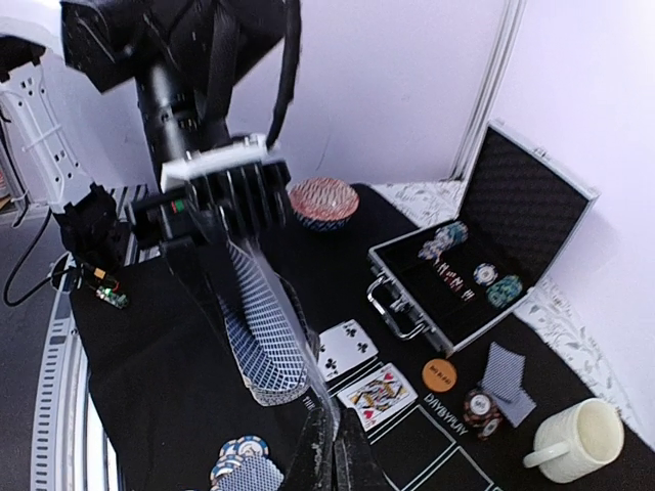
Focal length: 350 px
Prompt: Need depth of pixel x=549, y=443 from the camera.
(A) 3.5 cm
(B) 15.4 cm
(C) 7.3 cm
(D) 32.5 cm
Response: D

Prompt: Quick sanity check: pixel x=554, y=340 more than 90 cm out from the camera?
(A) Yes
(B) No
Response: B

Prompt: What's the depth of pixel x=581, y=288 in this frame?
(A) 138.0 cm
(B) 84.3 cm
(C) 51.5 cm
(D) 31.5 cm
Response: C

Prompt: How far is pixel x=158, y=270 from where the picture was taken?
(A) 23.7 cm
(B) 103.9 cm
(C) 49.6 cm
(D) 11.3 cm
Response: C

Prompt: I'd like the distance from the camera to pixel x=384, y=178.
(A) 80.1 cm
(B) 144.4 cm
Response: A

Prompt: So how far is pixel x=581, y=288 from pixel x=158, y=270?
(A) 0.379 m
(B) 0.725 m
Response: B

